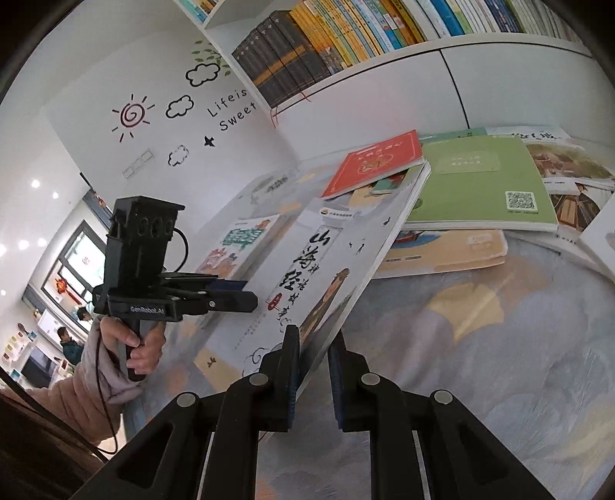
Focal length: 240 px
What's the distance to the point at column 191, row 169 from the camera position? about 139.7 cm
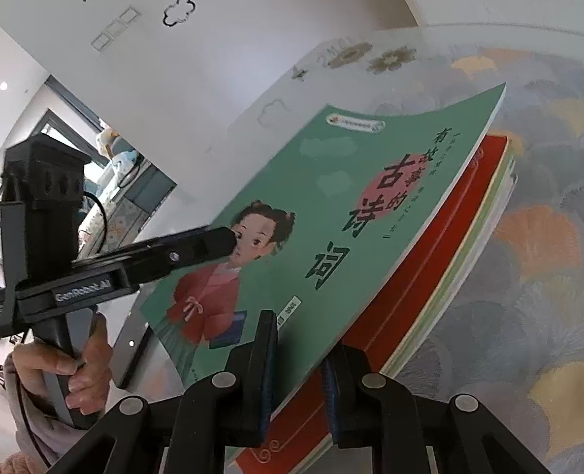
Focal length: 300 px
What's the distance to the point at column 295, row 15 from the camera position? about 128.8 cm
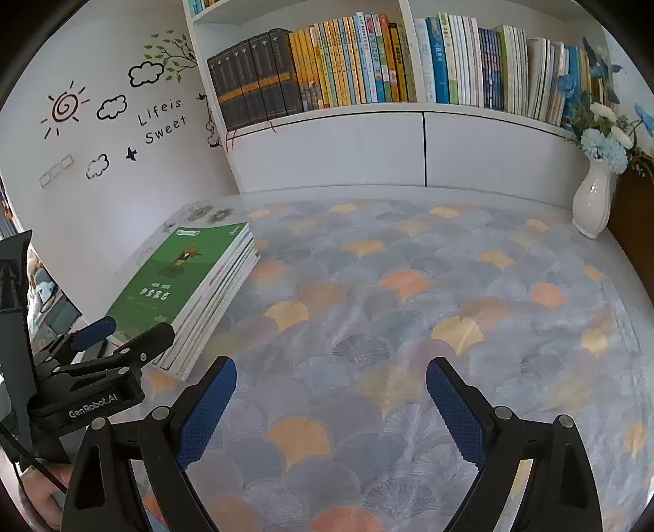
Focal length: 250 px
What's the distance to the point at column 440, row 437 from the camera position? about 17.3 cm
